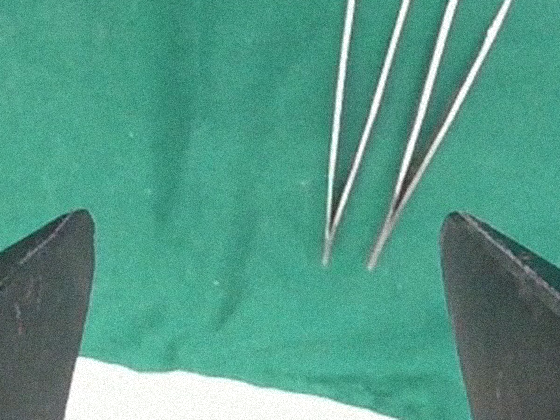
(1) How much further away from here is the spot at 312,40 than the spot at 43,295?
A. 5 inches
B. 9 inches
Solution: A.
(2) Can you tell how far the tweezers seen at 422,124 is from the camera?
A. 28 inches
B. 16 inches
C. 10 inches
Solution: C.
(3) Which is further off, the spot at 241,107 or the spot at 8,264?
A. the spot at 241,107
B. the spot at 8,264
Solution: A.
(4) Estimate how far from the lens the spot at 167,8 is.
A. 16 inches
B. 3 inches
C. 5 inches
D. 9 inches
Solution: D.
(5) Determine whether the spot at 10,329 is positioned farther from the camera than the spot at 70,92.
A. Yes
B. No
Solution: B.
